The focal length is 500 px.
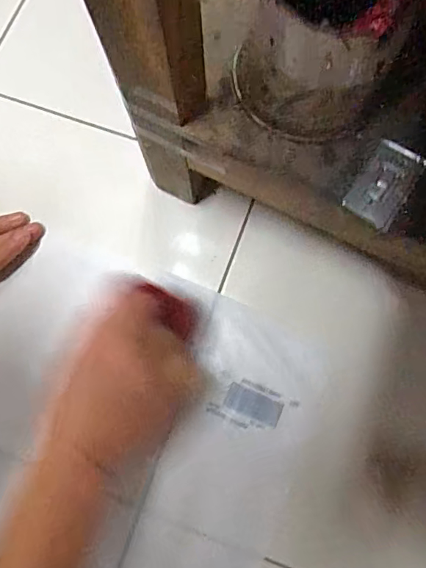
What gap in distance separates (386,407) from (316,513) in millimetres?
103

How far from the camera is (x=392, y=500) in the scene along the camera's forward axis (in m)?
0.406

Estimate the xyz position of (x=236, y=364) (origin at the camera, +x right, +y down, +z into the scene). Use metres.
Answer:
(0.020, 0.068, 0.430)

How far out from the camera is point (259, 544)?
1.323 ft

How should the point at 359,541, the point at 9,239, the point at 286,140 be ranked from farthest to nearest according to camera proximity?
the point at 9,239
the point at 359,541
the point at 286,140

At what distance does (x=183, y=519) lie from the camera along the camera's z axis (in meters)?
0.404

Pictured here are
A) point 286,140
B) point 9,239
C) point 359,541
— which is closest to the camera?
point 286,140

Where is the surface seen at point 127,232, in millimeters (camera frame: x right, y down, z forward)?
(-81, -49, 476)

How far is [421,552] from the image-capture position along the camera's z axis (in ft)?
1.311

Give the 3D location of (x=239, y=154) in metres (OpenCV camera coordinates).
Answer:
(0.017, -0.086, 0.330)

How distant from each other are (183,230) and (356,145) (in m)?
0.191

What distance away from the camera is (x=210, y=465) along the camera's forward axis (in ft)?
1.354

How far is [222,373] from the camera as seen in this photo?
42.9 centimetres

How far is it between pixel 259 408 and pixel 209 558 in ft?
0.393

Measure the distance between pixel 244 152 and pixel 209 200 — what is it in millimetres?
136

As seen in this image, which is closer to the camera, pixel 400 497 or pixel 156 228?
pixel 400 497

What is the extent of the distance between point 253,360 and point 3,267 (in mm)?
234

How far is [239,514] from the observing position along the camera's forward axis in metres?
0.406

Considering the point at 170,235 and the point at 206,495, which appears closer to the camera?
the point at 206,495

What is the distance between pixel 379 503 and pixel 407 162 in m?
0.268

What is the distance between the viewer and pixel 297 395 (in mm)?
427

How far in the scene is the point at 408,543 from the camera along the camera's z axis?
40.0 cm
